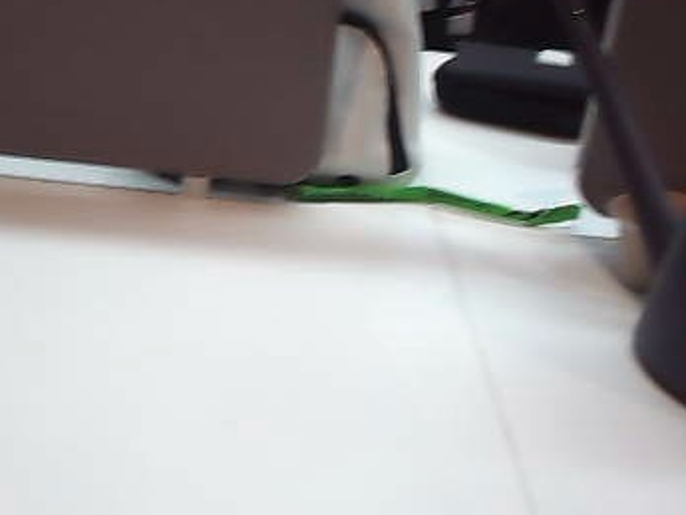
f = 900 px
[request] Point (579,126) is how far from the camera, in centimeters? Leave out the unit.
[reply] 102.4
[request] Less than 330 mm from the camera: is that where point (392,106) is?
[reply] nope
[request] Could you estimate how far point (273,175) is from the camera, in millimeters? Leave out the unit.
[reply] 728
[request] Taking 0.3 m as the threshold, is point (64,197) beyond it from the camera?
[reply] yep
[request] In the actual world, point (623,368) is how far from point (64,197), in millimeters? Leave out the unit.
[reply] 427
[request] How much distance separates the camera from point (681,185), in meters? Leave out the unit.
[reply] 0.736
